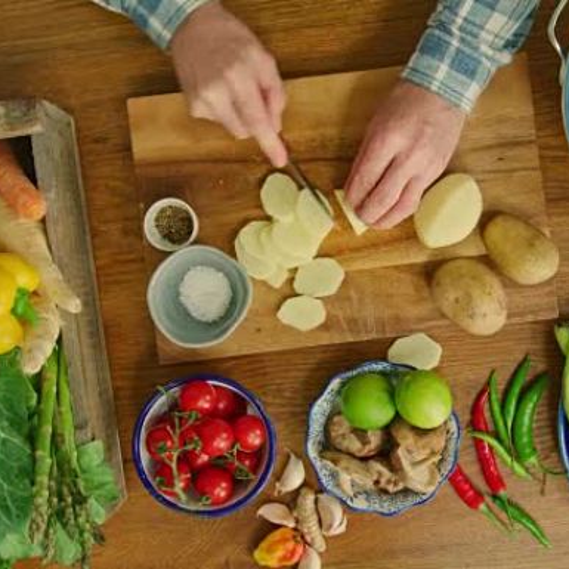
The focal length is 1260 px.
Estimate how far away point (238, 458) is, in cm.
120.8
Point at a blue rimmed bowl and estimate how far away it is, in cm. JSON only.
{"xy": [330, 472], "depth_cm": 119.8}
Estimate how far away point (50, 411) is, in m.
1.113
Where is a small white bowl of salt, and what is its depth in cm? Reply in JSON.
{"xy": [198, 296], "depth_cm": 119.8}
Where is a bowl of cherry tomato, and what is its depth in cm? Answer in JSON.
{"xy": [204, 445], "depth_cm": 117.3}
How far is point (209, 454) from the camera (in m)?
1.179
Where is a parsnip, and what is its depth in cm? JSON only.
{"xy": [25, 247], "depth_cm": 111.7}
